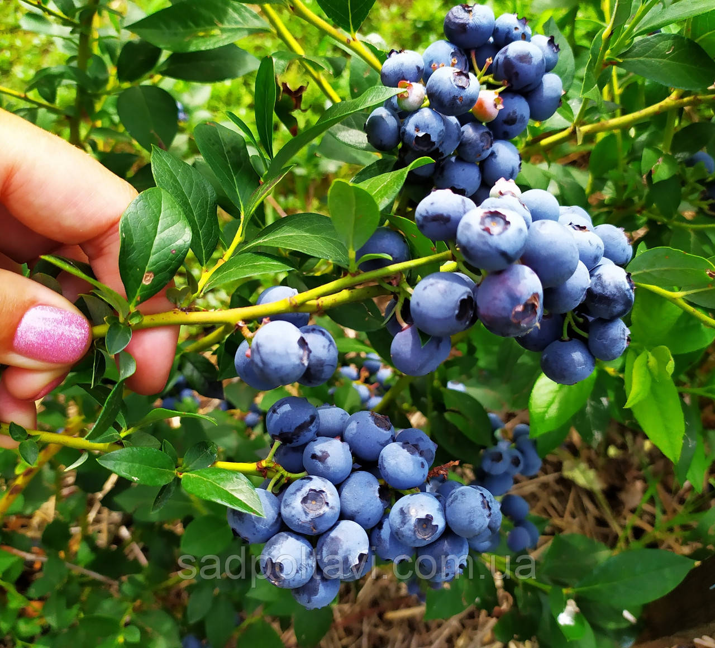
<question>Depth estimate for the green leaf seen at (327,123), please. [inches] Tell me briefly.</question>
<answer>6.8 in from the camera.</answer>
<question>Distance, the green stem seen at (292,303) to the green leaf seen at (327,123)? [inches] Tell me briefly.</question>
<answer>Looks like 1.6 in.</answer>
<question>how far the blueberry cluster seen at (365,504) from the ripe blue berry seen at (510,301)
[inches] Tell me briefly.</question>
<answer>Looks like 2.6 in.</answer>
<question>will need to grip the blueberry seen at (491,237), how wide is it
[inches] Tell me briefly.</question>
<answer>About 0.5 in, judging by the image.</answer>
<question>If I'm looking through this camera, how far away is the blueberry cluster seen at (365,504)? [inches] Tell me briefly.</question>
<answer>7.5 in from the camera.</answer>
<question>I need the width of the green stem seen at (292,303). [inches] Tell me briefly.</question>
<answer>Just about 0.1 in.</answer>
